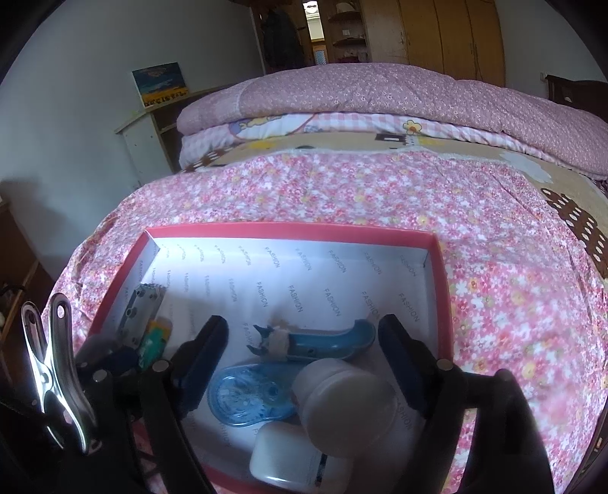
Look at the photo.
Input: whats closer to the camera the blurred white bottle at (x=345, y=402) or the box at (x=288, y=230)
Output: Out of the blurred white bottle at (x=345, y=402) and the box at (x=288, y=230), closest to the camera is the blurred white bottle.
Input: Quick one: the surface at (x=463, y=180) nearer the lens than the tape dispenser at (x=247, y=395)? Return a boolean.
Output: false
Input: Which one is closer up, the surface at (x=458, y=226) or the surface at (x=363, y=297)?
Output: Of the surface at (x=458, y=226) and the surface at (x=363, y=297), nearest the camera position is the surface at (x=363, y=297).
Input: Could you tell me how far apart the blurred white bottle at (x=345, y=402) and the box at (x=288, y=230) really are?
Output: The vector from the blurred white bottle at (x=345, y=402) to the box at (x=288, y=230) has a length of 12.9 cm.
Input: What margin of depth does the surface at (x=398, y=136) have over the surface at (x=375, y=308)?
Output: Along the depth axis, the surface at (x=398, y=136) lies beyond the surface at (x=375, y=308) by 35.4 cm.
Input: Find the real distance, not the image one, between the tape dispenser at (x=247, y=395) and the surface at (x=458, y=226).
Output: The actual distance between the tape dispenser at (x=247, y=395) and the surface at (x=458, y=226) is close to 25.1 cm.
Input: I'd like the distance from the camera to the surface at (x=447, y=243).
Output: The distance between the lens and the surface at (x=447, y=243) is 17.8 cm.
